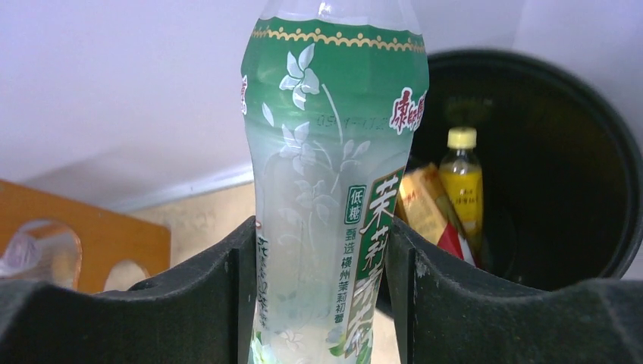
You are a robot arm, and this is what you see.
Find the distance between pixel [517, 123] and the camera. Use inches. 12.6in, roughly.
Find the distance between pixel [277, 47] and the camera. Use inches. 3.4in, roughly.
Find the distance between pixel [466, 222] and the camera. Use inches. 15.0in, roughly.
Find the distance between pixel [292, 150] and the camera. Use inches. 3.7in, roughly.
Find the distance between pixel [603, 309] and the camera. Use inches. 1.3in, roughly.
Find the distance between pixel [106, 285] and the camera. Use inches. 19.8in, roughly.
